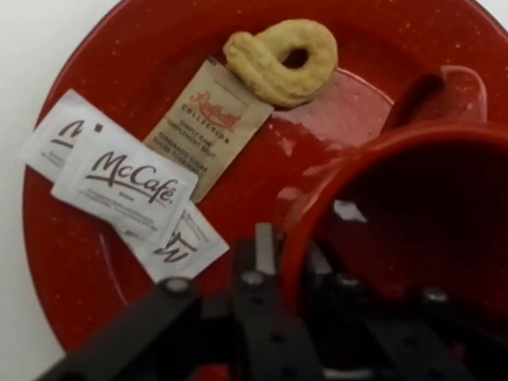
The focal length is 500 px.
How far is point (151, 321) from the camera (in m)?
0.109
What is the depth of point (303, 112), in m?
0.263
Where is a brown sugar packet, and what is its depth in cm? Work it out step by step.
Position in the image: (216, 122)
Endpoints: (176, 162), (243, 84)
Span in pixels = sqrt((243 - 176)^2 + (162 - 84)^2) = 103 px
Real span ≈ 5.3 cm
Distance = focal length * real span / span in pixels = 500 * 5.3 / 103 = 25.7 cm
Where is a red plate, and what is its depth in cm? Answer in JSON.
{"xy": [129, 35], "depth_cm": 24.6}
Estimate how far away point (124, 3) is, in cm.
24.2
